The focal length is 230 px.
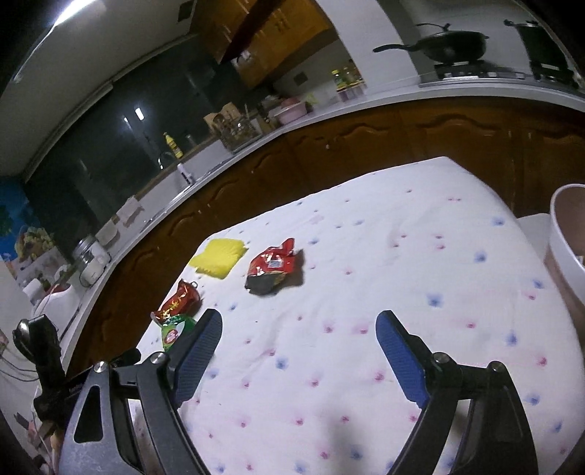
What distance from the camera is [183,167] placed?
58.48 inches

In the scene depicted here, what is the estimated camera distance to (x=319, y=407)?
0.16 m

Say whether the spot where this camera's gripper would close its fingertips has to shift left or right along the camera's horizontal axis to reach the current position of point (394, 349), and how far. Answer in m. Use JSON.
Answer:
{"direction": "right", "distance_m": 0.043}

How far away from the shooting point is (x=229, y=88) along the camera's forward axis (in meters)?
1.66

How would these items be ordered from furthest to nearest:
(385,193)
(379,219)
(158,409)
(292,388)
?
(385,193) > (379,219) > (292,388) > (158,409)

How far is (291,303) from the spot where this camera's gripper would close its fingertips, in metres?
0.15

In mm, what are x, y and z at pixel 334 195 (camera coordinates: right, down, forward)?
(75, -111, 438)

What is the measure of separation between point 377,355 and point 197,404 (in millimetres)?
216

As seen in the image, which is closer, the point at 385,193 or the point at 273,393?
the point at 273,393

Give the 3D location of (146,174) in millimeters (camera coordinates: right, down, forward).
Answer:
(-1293, -659, 1533)

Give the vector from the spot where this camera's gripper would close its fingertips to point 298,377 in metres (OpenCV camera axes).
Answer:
(0.000, 0.083, 0.061)

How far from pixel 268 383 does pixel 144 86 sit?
2436 mm

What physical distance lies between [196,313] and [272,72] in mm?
1825

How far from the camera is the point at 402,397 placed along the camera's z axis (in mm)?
131

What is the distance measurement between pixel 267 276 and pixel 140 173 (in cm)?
191.9

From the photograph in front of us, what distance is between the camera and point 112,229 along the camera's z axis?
54.34 inches

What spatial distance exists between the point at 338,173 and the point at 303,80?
105.4 centimetres

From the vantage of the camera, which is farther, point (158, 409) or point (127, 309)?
point (127, 309)

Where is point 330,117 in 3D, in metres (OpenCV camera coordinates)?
(0.162, -0.649, 0.950)

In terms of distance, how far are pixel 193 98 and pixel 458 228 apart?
2.23 meters

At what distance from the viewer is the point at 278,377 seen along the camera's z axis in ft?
0.65

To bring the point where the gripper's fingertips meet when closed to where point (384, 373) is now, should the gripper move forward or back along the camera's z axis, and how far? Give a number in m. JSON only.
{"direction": "forward", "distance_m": 0.025}

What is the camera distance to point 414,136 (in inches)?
26.79

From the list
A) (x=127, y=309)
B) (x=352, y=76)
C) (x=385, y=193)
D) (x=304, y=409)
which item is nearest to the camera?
(x=304, y=409)

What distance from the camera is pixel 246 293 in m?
0.33

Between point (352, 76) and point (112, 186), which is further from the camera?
point (112, 186)

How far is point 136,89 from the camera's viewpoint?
1266 mm
